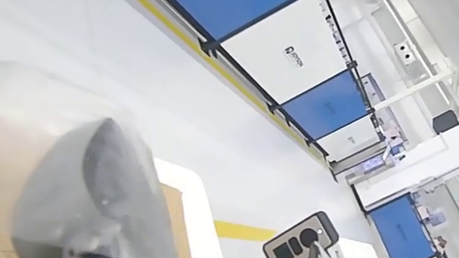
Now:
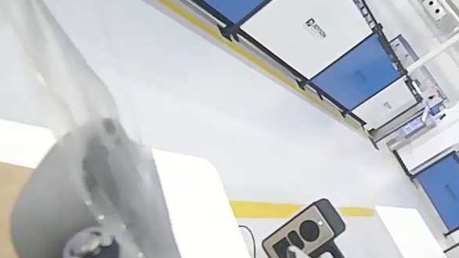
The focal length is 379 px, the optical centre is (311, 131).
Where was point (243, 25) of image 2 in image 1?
[223, 43]
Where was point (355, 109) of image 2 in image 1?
[320, 139]
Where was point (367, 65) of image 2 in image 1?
[338, 98]
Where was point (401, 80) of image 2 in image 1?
[367, 117]
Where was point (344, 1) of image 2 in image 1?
[324, 34]
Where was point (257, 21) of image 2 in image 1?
[238, 41]
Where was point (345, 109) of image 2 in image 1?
[310, 138]
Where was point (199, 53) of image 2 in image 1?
[178, 63]
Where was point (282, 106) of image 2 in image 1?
[251, 127]
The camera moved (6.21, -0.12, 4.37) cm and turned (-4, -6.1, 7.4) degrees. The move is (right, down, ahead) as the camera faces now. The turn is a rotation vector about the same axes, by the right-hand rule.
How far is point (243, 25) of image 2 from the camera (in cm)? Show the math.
Match in image 1: (223, 43)
Lens distortion: small
Corrected for the turn = (223, 43) rotated by (4, 6.1, -7.4) degrees = (251, 26)
Disparity in x = 251 - 243 = 8 px, too small to triangulate
Depth ~ 321.5 cm
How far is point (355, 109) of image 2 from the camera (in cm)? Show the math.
Match in image 1: (320, 139)
Lens distortion: small
Corrected for the turn = (320, 139) rotated by (4, 6.1, -7.4) degrees = (360, 109)
Disparity in x = 360 - 355 = 5 px, too small to triangulate
Depth ~ 538.7 cm
